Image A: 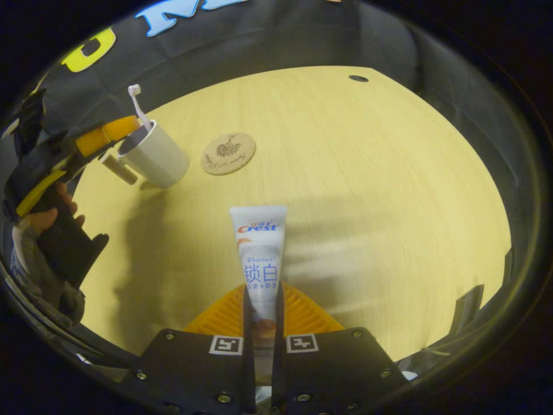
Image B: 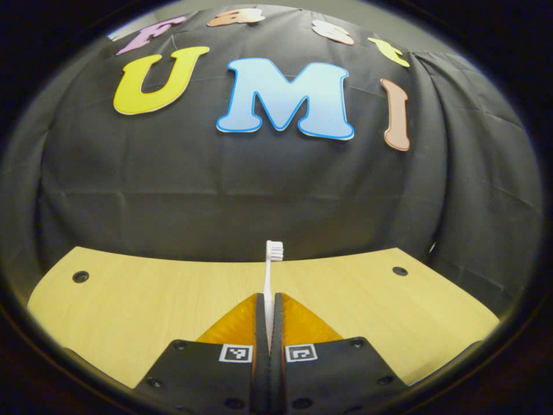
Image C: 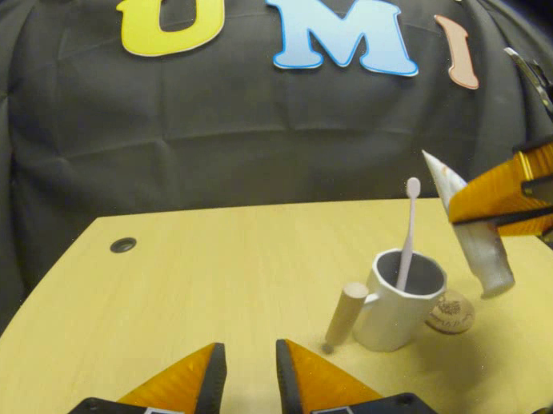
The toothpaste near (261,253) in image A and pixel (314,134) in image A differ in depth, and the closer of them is the toothpaste near (261,253) in image A.
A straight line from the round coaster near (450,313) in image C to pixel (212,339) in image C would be 326 mm long.
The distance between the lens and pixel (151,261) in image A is 205 mm.
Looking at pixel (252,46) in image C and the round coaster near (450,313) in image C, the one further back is pixel (252,46) in image C.
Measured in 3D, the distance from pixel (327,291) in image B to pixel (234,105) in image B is 613 mm.
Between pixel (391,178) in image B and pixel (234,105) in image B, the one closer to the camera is pixel (234,105) in image B.
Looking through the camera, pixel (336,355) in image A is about 51 mm away.
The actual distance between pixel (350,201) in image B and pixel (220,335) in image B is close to 560 mm.
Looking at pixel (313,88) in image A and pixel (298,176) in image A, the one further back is pixel (313,88) in image A.
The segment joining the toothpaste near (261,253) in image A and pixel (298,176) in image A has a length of 133 mm.
